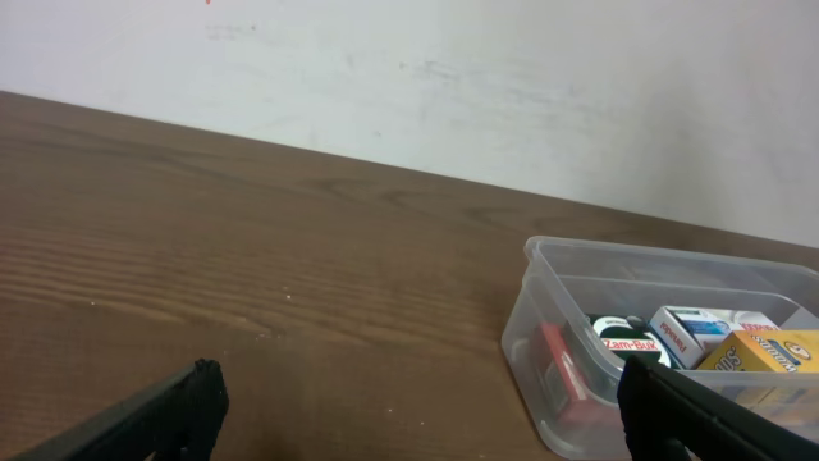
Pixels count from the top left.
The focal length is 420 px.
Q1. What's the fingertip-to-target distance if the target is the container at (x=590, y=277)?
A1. Roughly 11.4 inches.

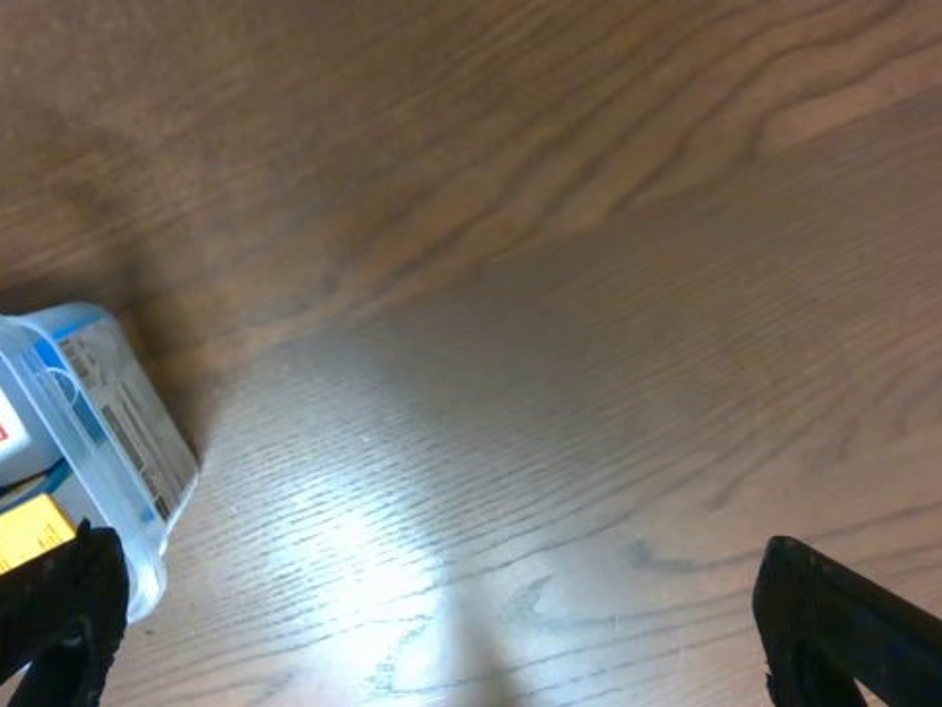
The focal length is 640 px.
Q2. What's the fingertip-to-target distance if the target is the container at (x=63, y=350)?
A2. Roughly 8.7 inches.

